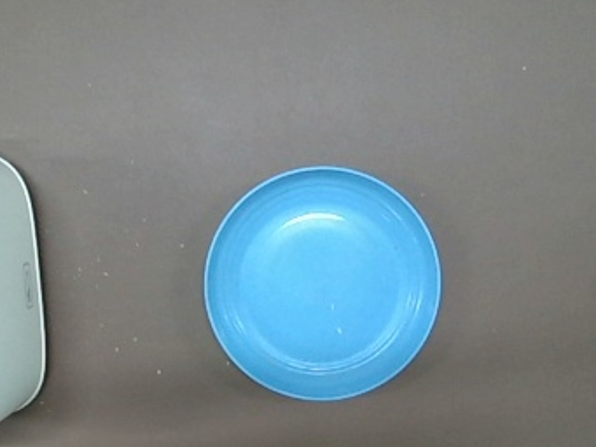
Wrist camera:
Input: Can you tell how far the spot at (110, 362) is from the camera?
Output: About 0.590 m.
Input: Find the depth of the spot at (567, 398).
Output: The spot at (567, 398) sits about 0.609 m away.
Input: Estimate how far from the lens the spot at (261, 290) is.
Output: Its depth is about 0.588 m.
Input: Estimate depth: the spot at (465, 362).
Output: 0.605 m.
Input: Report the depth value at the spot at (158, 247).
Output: About 0.590 m from the camera.
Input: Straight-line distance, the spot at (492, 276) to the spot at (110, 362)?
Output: Roughly 0.345 m in a straight line.
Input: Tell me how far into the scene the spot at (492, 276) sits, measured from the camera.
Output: The camera is 0.605 m from the spot at (492, 276).
